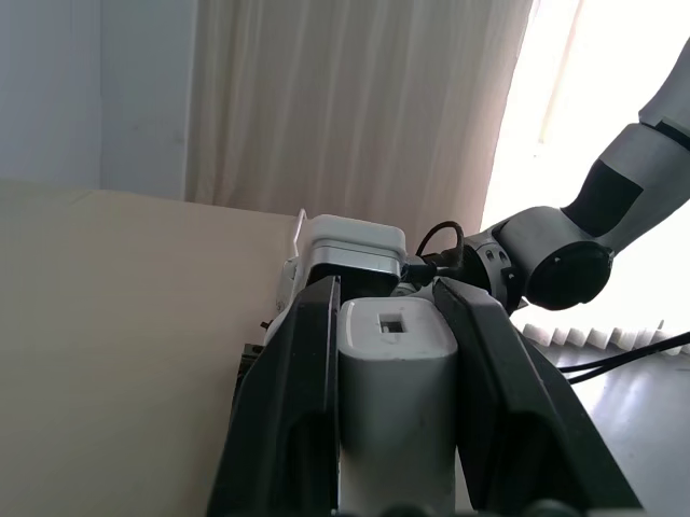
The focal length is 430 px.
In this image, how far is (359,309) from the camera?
85 mm

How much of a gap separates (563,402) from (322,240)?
0.128m

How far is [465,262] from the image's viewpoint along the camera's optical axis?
0.317 metres

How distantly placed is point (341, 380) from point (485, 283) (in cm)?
25.8

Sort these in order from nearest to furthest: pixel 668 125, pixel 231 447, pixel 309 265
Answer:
pixel 231 447 → pixel 309 265 → pixel 668 125

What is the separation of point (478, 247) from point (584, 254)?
0.236ft

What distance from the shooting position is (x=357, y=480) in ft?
0.252

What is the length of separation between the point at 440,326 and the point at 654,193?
11.42 inches

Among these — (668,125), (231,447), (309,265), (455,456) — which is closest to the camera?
(231,447)

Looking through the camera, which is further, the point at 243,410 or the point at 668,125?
the point at 668,125

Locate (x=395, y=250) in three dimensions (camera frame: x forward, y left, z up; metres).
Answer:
(0.188, -0.022, 0.004)

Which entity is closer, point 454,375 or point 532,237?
point 454,375

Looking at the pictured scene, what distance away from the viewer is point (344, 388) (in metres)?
0.072

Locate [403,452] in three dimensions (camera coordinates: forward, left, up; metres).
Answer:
(0.075, -0.010, -0.034)

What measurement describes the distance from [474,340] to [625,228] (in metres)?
0.291

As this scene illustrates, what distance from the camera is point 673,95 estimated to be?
28.7cm

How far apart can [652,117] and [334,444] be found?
1.124 feet

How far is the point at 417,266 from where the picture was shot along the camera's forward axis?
279mm

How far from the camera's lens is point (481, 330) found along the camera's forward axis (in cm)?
7.2

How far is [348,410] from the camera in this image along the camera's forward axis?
0.073 metres

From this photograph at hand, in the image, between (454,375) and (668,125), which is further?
(668,125)

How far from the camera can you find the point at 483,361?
66 millimetres

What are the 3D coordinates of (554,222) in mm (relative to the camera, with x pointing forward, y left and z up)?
(314, -157, 29)
